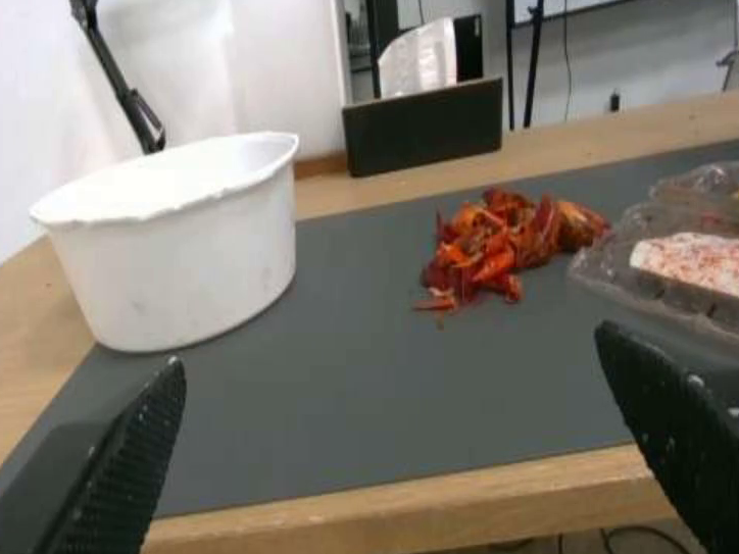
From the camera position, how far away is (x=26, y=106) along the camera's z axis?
794 mm

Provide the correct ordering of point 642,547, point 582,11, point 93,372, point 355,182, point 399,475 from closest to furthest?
point 399,475
point 93,372
point 355,182
point 642,547
point 582,11

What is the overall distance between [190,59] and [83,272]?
50.9cm

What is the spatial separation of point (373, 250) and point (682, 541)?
42.03 inches

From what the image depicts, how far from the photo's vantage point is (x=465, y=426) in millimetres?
262

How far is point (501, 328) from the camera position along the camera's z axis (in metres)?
0.34

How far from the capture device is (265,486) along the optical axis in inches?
9.70

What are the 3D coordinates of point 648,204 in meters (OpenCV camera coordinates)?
(0.221, -0.043, 0.403)

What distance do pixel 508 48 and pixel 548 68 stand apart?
1.462 ft

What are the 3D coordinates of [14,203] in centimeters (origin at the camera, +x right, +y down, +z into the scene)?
(-61.8, -9.7, 83.3)

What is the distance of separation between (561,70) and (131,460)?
10.287 ft

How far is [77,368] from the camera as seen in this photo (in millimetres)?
378

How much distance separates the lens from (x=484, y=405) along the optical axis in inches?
10.77

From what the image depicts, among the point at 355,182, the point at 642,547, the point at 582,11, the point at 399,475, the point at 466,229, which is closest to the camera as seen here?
the point at 399,475

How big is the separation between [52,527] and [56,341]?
431 millimetres

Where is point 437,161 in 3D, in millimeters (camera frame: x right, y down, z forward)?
(99, -127, 742)

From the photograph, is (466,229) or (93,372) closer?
(93,372)

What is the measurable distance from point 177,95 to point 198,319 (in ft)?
1.74

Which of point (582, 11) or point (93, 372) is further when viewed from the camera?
point (582, 11)

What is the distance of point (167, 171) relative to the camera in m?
0.52

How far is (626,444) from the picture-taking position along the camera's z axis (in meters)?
0.24

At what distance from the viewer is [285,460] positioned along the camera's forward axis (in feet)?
0.85

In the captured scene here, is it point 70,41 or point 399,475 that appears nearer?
point 399,475
